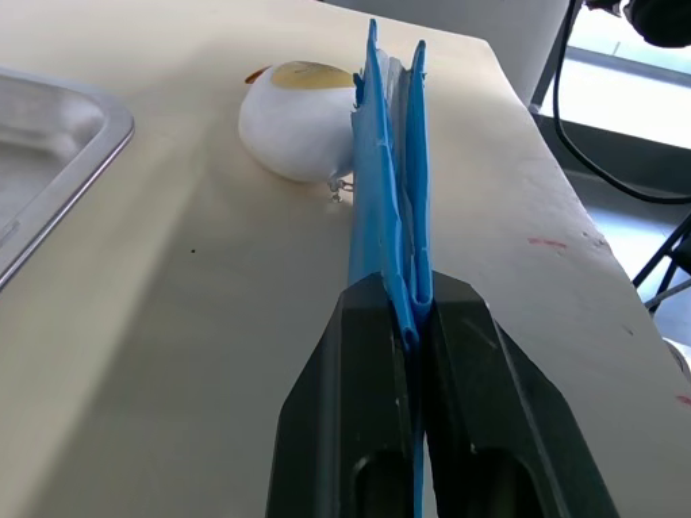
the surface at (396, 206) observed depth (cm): 9.2
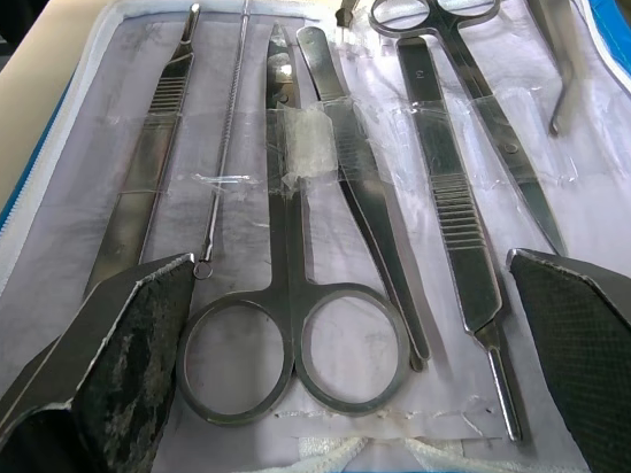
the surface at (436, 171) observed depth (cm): 11.9
